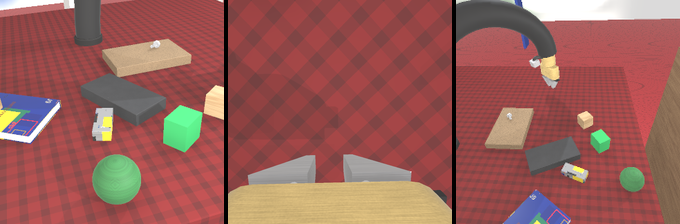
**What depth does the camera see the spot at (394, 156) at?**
0.187 m

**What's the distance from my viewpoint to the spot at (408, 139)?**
0.184 m

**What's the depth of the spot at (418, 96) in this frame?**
0.177 m

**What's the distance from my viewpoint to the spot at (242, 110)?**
0.171 m

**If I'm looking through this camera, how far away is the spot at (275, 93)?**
0.170 m

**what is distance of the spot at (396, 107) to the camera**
0.178 m

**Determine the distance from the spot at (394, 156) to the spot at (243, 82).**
0.173 m

